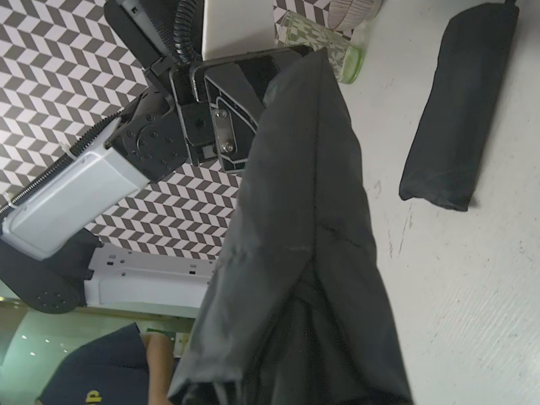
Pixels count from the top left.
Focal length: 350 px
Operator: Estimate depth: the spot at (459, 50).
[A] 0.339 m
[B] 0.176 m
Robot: A
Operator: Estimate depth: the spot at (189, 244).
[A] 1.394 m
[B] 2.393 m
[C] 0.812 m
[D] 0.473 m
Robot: C
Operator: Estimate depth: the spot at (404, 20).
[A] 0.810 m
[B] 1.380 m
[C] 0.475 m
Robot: C
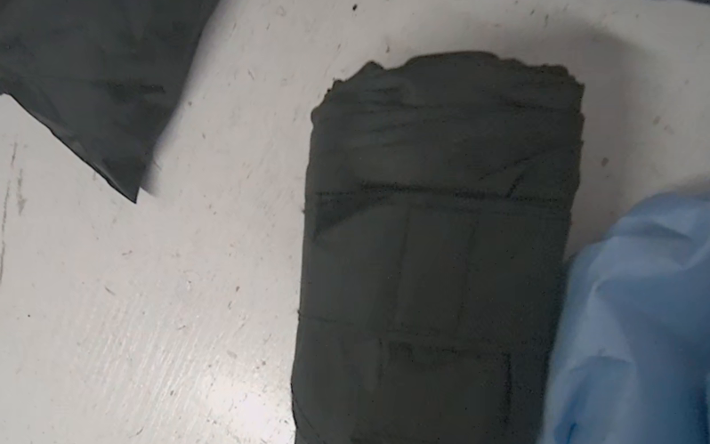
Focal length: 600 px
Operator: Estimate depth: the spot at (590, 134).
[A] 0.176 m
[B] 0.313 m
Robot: A
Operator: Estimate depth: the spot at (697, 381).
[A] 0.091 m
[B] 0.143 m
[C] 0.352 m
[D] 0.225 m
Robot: B
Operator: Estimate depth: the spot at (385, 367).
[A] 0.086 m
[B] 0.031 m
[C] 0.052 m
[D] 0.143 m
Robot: D
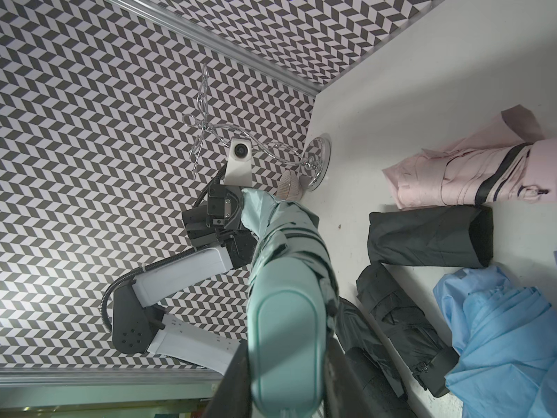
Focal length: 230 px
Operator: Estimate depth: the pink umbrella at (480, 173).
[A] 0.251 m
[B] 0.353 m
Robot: A
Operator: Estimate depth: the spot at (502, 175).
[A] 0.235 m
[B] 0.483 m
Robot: A
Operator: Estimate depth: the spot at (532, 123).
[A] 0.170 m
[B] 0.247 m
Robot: B
